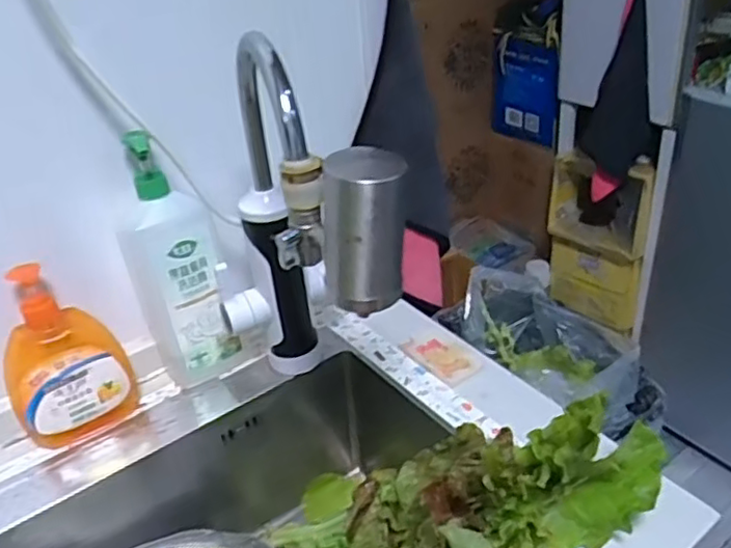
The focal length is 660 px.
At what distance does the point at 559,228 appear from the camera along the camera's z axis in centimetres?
154.9

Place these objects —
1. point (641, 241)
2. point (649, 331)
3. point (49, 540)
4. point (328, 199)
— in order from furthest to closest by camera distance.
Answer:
point (649, 331) → point (641, 241) → point (49, 540) → point (328, 199)

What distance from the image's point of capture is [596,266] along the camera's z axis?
1489mm

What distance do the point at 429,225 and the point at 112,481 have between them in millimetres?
461

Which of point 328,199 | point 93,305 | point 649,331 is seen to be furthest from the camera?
point 649,331

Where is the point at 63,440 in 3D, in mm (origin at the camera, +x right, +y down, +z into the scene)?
(-300, 166, 686)

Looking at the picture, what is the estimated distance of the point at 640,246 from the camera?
138.2 centimetres

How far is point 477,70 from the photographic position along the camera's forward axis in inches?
60.61

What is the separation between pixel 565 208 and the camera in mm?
1501

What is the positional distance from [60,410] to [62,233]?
0.17 m

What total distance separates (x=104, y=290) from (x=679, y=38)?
100.7 centimetres

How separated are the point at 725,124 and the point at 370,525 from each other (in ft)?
3.65

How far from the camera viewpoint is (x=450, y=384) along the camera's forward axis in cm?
70.3

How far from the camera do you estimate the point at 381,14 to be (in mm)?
733

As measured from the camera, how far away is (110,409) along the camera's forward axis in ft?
2.29

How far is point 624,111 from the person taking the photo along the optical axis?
4.164 ft

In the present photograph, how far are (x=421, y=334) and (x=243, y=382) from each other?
20.5 cm

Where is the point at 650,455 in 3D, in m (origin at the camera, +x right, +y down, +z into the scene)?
(0.235, 0.150, 0.534)

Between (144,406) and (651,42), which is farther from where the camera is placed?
(651,42)

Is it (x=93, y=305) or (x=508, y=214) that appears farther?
(x=508, y=214)

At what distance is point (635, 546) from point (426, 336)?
31.6 cm

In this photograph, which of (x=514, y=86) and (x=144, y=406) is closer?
(x=144, y=406)

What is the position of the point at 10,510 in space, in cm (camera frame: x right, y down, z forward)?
(-32.4, 21.7, 63.5)
